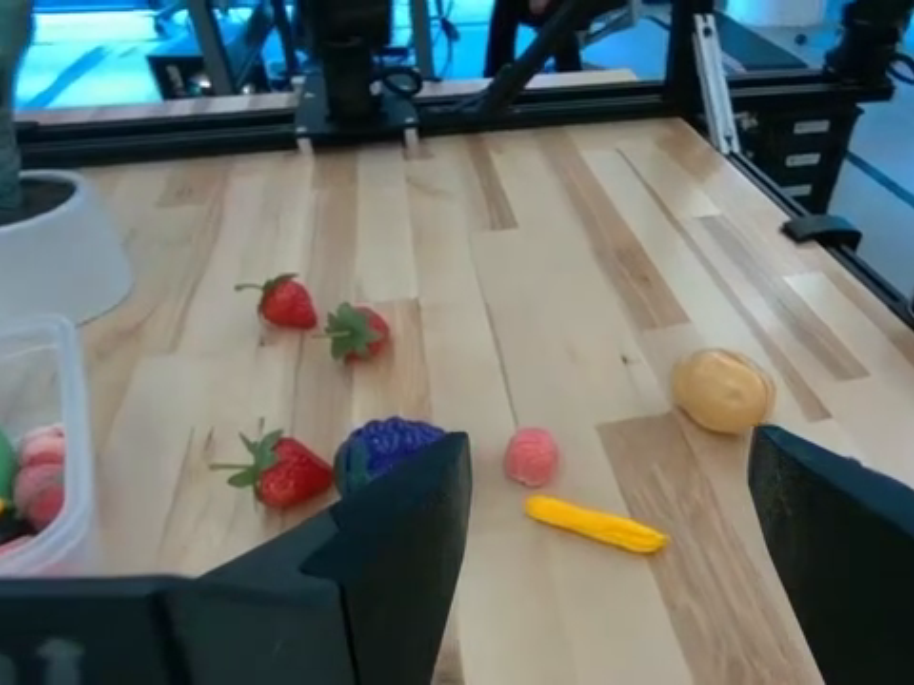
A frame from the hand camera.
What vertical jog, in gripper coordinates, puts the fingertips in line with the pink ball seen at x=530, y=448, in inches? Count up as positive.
-3.8
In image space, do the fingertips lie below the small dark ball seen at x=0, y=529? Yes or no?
no
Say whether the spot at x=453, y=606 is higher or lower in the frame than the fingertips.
lower
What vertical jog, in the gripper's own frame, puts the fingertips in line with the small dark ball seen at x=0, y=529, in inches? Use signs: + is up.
-4.2
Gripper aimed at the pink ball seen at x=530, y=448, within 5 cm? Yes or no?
no
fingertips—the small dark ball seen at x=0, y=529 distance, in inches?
11.6
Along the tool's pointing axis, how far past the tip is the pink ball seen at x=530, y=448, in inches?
6.9
